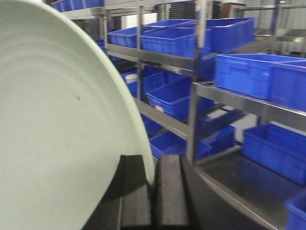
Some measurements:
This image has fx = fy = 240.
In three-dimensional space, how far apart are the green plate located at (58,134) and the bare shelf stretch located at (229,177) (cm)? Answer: It comes to 140.3 cm.
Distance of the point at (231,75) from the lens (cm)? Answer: The point at (231,75) sits about 112.5 cm away.
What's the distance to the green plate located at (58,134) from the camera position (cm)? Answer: Estimated at 15.9 cm.
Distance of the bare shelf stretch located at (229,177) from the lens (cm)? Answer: Maybe 140.0 cm.
